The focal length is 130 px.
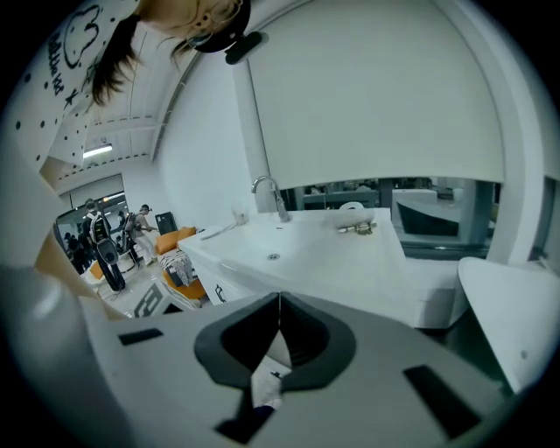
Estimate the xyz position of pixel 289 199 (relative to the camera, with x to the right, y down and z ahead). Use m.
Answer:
(0.060, -0.236, 1.186)

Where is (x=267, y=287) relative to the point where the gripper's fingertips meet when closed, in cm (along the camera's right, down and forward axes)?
(-2.5, 7.9, 15.5)

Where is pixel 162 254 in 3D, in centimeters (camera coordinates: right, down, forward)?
(-190.2, 46.3, 163.6)

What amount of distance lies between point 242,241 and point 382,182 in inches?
32.38

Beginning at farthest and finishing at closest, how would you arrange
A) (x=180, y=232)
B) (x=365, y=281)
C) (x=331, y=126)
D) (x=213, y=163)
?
(x=180, y=232)
(x=213, y=163)
(x=331, y=126)
(x=365, y=281)

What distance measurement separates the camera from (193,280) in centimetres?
97.3

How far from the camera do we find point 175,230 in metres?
2.61

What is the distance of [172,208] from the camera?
2244mm

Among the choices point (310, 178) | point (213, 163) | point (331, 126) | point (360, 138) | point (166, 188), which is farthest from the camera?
point (166, 188)

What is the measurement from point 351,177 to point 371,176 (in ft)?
0.36

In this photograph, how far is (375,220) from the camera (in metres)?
0.47

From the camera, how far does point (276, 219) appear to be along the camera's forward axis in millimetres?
778

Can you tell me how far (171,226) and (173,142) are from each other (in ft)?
6.42

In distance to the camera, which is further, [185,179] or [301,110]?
[185,179]

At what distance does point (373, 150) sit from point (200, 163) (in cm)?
143.8

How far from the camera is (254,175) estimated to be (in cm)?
86.6

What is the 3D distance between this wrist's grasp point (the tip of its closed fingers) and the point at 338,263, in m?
0.25

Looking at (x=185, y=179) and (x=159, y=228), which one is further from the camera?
(x=159, y=228)

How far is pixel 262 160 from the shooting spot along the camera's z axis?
911 mm

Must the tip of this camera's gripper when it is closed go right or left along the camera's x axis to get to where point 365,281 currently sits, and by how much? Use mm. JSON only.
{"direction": "right", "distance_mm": 165}

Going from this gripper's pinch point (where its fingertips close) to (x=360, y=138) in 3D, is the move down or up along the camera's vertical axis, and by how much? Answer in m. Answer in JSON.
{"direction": "up", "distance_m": 0.510}

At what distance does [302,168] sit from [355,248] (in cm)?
63.9

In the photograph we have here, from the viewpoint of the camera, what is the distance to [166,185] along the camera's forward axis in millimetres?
2129

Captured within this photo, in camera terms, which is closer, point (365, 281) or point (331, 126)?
point (365, 281)

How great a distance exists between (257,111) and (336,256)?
3.668ft

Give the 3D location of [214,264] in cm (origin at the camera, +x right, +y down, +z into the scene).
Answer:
(-21.6, 12.7, 38.6)

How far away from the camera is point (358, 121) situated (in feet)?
1.76
